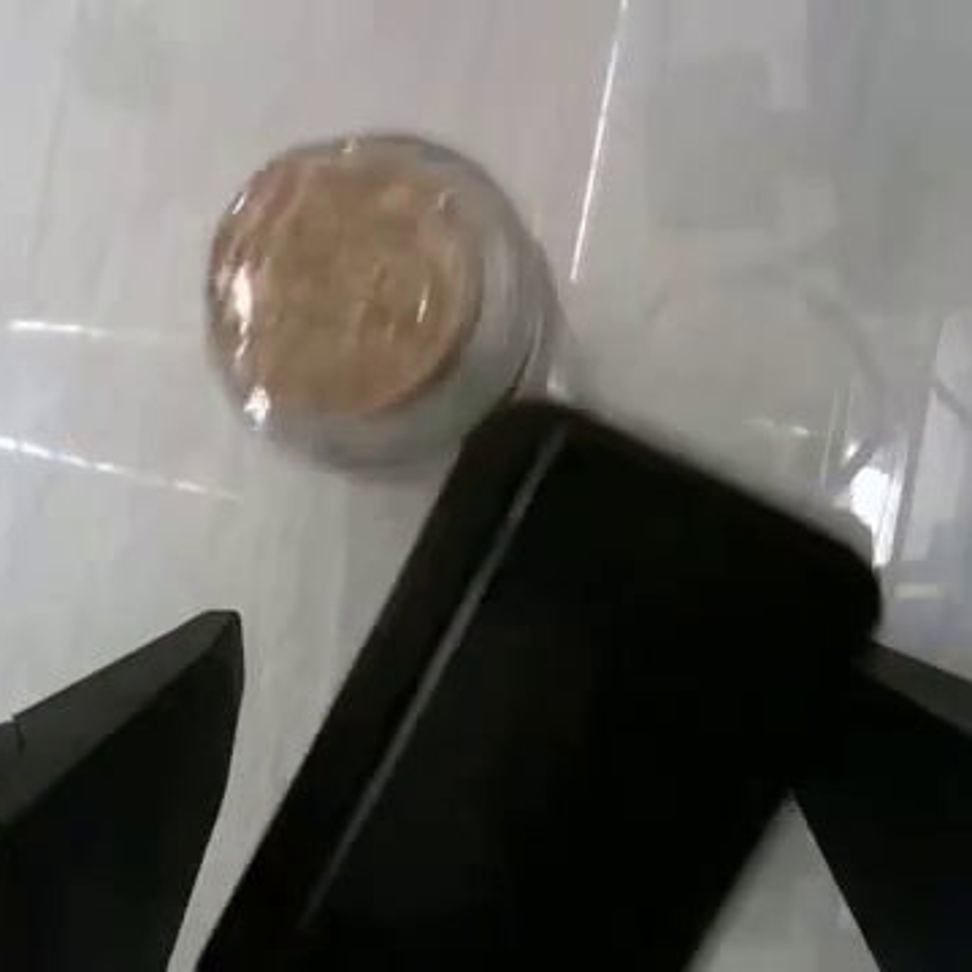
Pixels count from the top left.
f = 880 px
With respect to the fingers, the tan-topped jar at (369, 301) is located on the left.
From the viewpoint of this photo, the tan-topped jar at (369, 301) is 8.8 centimeters away.
